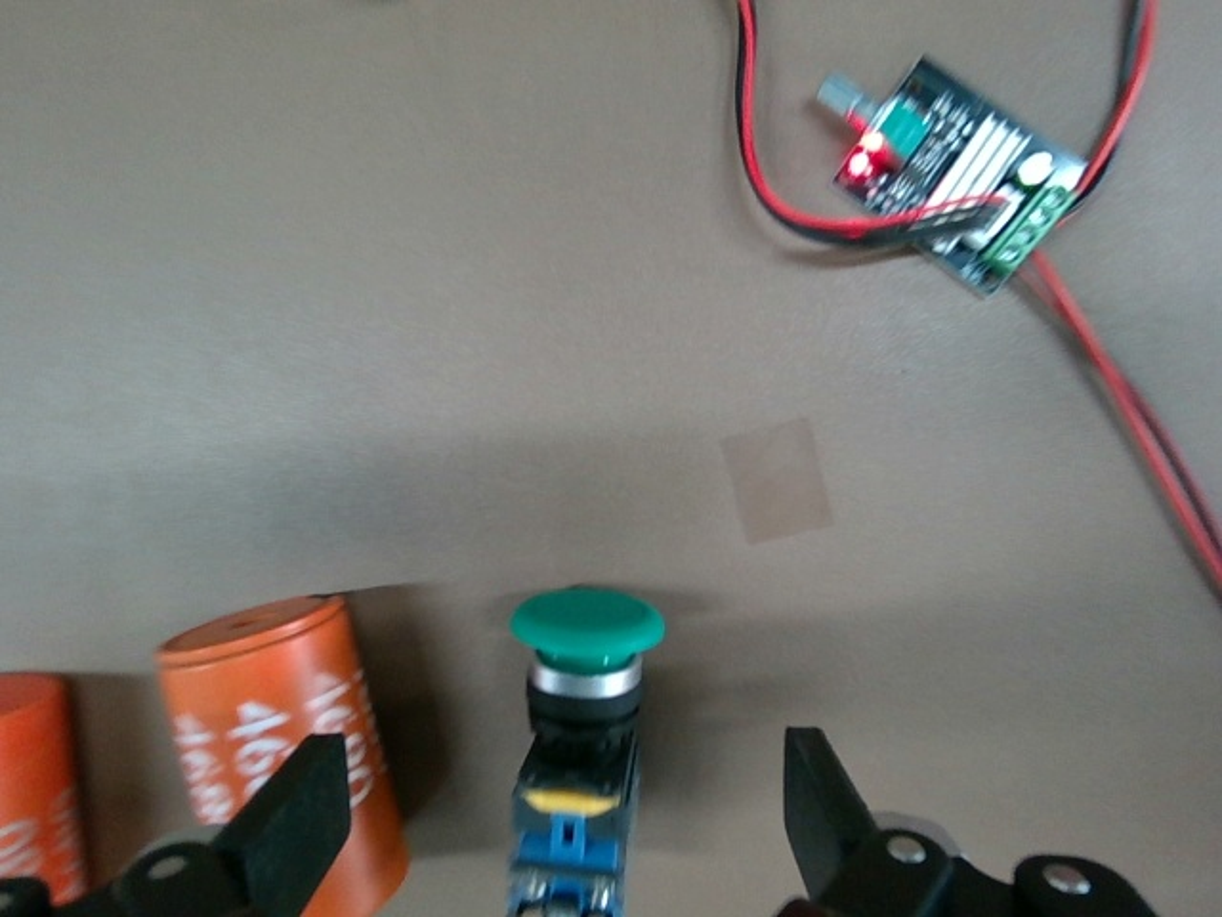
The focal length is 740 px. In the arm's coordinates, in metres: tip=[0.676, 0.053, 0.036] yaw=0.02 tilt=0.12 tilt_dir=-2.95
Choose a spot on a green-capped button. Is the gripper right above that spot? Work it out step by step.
Green-capped button: pixel (583, 652)
Where the gripper would land: (581, 719)
Gap right in the picture ≈ 0.000 m
Gap up in the picture ≈ 0.016 m
Picture right, in the arm's axes = (cos(yaw), sin(yaw)) = (cos(0.02), sin(0.02)) = (1.000, 0.020)
Picture up, in the arm's axes = (-sin(yaw), cos(yaw)) = (-0.020, 1.000)
Move = gap right · picture right + gap up · picture up = 0.000 · (1.000, 0.020) + 0.016 · (-0.020, 1.000) = (0.000, 0.016) m
Target = tip + move = (0.676, 0.053) + (0.000, 0.016) = (0.676, 0.069) m
Length of the move = √(0.000² + 0.016²) = 0.016 m
Lined up (within 0.02 m)? 0.016 < 0.02, so yes
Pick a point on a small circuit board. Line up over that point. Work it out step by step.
Small circuit board: pixel (949, 169)
Where the gripper would land: (581, 719)
Gap right in the picture ≈ 0.089 m
Gap up in the picture ≈ 0.130 m
Picture right, in the arm's axes = (cos(yaw), sin(yaw)) = (cos(0.02), sin(0.02)) = (1.000, 0.020)
Picture up, in the arm's axes = (-sin(yaw), cos(yaw)) = (-0.020, 1.000)
Move = gap right · picture right + gap up · picture up = 0.089 · (1.000, 0.020) + 0.130 · (-0.020, 1.000) = (0.086, 0.132) m
Target = tip + move = (0.676, 0.053) + (0.086, 0.132) = (0.762, 0.185) m
Length of the move = √(0.086² + 0.132²) = 0.158 m
Lined up to begin with (within 0.02 m)? 0.158 ≥ 0.02, so no
